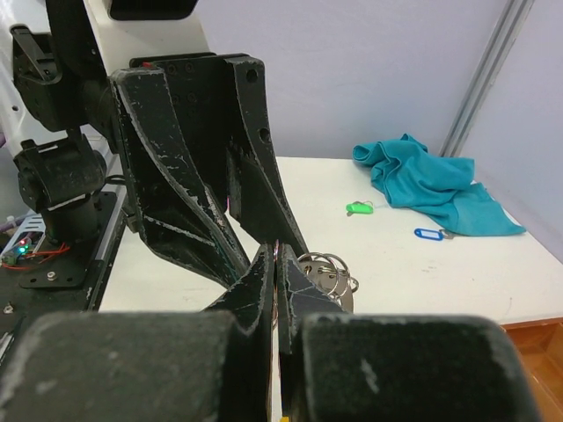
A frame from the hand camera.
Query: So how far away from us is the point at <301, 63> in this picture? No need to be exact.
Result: 675 millimeters.
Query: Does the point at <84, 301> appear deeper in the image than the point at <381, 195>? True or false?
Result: False.
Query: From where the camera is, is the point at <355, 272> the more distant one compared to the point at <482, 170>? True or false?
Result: False.
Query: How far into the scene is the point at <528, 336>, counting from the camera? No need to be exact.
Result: 400 millimeters.
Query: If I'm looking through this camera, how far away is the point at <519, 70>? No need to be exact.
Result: 666 millimeters.
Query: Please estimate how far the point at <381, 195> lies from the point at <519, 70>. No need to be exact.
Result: 370 millimeters.
